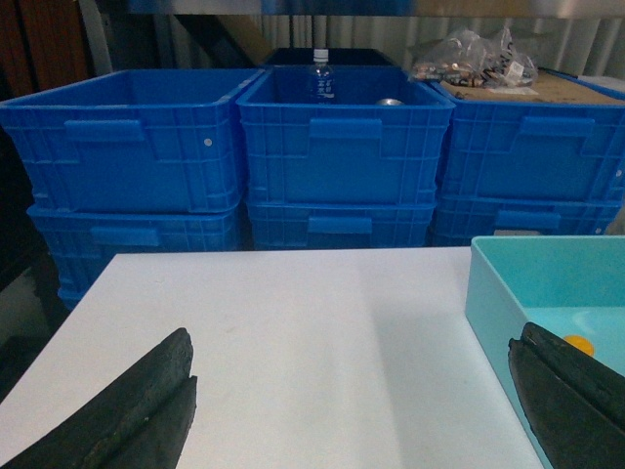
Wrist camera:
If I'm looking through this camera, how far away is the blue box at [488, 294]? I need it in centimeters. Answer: About 39.4 centimeters
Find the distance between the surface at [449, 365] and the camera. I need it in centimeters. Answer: About 40.4 centimeters
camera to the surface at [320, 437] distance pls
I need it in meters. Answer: About 0.337 meters
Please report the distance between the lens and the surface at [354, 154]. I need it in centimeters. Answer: About 58.6 centimeters
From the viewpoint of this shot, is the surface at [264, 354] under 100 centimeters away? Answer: Yes
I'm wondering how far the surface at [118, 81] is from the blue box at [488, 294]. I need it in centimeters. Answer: About 80.9 centimeters
